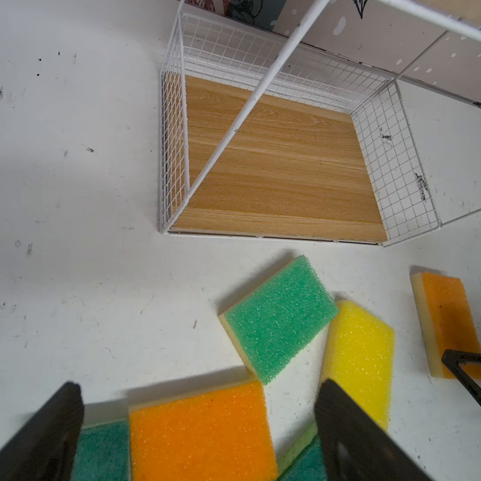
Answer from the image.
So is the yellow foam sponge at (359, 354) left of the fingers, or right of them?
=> right
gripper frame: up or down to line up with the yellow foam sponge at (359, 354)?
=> down
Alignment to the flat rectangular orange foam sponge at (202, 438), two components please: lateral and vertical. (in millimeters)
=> right 5 millimetres; down 161 millimetres
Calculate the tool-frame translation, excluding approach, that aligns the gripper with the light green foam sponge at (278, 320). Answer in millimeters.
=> right 82 millimetres; down 124 millimetres
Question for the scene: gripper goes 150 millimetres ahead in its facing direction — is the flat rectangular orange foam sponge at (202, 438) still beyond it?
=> nope
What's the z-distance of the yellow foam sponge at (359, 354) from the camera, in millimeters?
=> 311 millimetres
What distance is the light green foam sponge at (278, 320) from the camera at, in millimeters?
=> 293 millimetres
